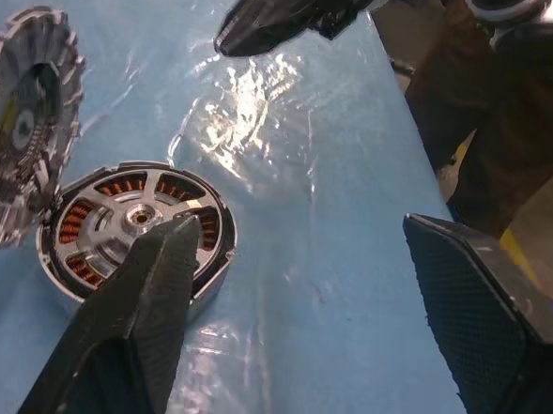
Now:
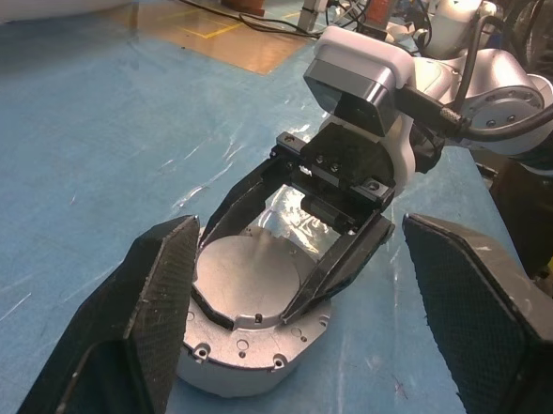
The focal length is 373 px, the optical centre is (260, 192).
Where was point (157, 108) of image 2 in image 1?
hidden
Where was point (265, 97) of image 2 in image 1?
[167, 3]
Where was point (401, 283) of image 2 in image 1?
[317, 194]
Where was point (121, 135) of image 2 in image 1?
out of view
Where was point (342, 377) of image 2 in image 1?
[261, 294]
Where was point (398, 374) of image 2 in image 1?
[315, 281]
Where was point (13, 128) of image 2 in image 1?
out of view
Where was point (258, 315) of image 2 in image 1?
hidden
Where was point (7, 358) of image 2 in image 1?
out of view
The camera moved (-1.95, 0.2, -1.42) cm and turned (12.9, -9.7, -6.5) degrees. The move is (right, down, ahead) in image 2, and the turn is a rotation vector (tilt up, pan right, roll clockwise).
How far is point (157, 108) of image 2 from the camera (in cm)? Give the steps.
Same point in image 1: hidden, so can't triangulate
Depth ≈ 42.4 cm
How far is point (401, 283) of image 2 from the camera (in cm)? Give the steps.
Same point in image 1: (317, 194)
Lens distortion: small
Without the rotation = (317, 194) rotated by (-12.9, 9.7, 6.5) degrees = (381, 292)
Parallax in x = 381 - 401 = -20 px
Pixels from centre = 381 - 260 = 121 px
Depth = (focal length * move right - pixels from centre * move ahead) / parallax = (373 * (-1.95) - 121 * (-1.42)) / (-20) = (-727.35 - (-171.82)) / (-20) = -555.53 / (-20) = 27.8 cm
